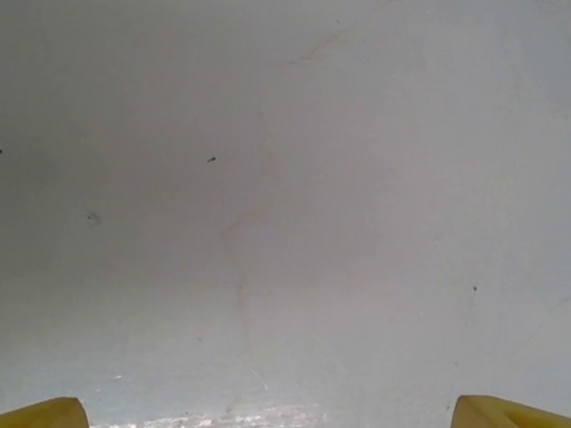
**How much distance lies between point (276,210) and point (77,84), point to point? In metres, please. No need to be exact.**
0.07

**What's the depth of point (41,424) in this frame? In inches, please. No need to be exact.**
3

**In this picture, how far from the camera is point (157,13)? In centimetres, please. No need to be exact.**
15

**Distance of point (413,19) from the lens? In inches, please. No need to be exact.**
8

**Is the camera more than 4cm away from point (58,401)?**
Yes

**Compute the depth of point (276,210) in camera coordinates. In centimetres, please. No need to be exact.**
17

